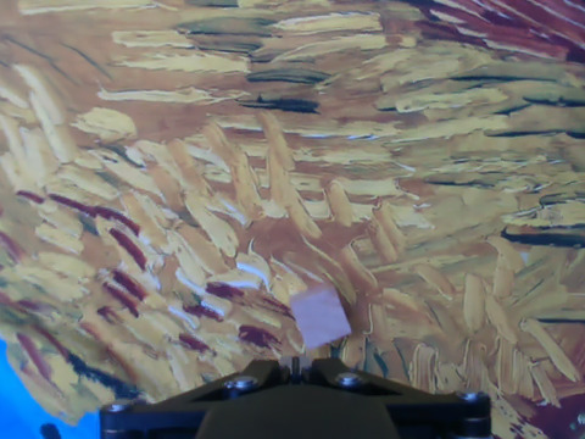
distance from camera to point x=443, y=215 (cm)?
around 37.0 cm
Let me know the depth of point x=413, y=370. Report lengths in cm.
around 37.5 cm
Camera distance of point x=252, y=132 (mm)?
around 361 mm
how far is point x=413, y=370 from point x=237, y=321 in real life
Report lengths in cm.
around 12.5 cm
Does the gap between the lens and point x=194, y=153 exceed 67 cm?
nope
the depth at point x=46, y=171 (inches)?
around 14.1 in
